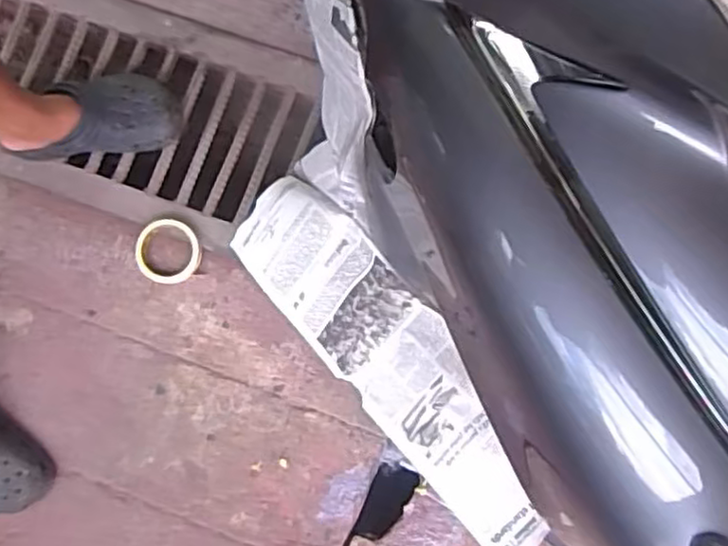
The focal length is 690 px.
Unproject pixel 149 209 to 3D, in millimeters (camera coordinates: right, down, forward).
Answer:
(-330, -97, 1059)

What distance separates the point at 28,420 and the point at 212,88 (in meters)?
0.63

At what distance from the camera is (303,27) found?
108.9 centimetres

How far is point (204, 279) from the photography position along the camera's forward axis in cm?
104.4

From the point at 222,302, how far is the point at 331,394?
21.3cm

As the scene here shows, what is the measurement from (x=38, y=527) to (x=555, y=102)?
94.7 cm

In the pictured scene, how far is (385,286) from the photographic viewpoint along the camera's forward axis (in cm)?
82.2

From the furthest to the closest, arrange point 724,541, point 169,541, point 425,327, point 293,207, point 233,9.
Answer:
point 233,9 > point 169,541 > point 293,207 > point 425,327 > point 724,541

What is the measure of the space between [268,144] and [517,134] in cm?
66.4

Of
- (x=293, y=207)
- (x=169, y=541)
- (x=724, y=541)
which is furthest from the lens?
(x=169, y=541)

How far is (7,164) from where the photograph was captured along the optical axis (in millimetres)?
1072

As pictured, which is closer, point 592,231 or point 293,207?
point 592,231

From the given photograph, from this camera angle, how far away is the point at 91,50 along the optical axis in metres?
1.26

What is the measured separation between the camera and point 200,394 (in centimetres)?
102.0

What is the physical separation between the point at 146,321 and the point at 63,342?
0.13 m

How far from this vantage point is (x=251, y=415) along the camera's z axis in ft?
3.31

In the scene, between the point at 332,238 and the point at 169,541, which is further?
the point at 169,541

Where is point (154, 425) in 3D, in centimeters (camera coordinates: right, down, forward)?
(-30.9, 22.4, 101.6)

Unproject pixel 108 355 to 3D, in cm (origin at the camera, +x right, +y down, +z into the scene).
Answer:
(-38.2, 12.4, 103.2)

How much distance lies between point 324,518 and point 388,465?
0.474 ft

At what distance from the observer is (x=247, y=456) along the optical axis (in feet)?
3.28

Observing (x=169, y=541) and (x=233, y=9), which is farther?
(x=233, y=9)

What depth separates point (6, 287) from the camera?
106.9cm
